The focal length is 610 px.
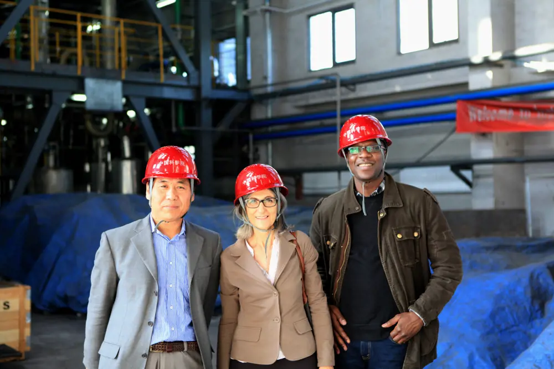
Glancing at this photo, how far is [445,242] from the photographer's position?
2742 millimetres

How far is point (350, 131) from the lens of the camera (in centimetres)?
282

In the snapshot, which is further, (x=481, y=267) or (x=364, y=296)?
(x=481, y=267)

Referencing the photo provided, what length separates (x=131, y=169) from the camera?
1470 cm

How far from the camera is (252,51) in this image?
15125 millimetres

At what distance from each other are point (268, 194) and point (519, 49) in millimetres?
8682

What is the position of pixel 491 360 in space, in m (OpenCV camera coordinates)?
(1.54, 1.27, 4.36)

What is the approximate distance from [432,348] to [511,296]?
8.33 feet

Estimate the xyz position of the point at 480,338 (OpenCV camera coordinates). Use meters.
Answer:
(1.52, 1.15, 4.53)

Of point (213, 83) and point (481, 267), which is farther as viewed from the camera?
point (213, 83)

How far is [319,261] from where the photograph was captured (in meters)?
3.00

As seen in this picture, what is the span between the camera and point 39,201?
9633 mm

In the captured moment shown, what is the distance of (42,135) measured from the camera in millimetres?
11531

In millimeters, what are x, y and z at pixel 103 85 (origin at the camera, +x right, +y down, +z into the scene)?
(-3479, -1992, 12148)

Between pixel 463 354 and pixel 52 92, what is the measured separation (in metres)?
9.78

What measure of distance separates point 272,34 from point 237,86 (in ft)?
5.00

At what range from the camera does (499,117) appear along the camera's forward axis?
10.1 meters

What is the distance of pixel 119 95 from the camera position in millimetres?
12320

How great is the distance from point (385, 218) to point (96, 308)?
1.33m

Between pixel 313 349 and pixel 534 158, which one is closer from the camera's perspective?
pixel 313 349

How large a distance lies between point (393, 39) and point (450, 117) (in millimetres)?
2364

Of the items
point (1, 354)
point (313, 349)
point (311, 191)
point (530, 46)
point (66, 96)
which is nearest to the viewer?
point (313, 349)

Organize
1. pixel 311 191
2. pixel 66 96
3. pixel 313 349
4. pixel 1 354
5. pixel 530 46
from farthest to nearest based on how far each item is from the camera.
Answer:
pixel 311 191, pixel 66 96, pixel 530 46, pixel 1 354, pixel 313 349
